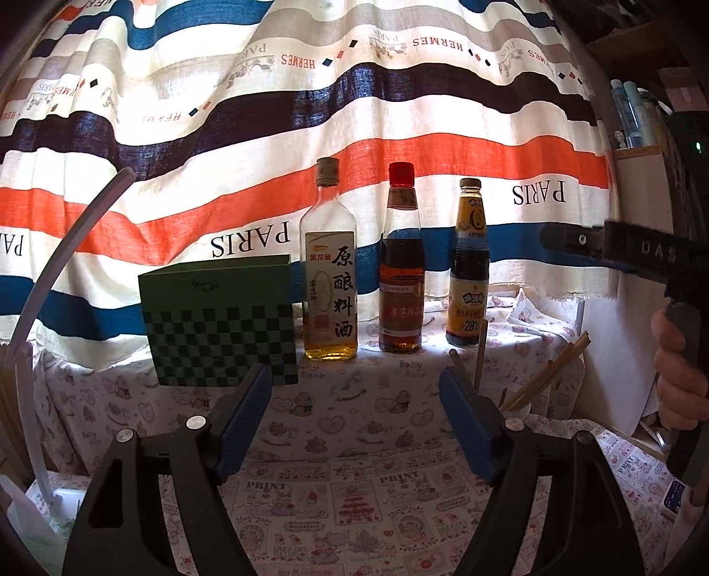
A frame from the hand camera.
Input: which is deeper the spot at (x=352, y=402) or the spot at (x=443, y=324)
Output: The spot at (x=443, y=324) is more distant.
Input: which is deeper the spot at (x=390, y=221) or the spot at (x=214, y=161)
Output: The spot at (x=390, y=221) is more distant.
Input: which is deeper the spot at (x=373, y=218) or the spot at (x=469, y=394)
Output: The spot at (x=373, y=218) is more distant.
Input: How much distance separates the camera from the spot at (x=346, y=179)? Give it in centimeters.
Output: Approximately 33.8 cm.
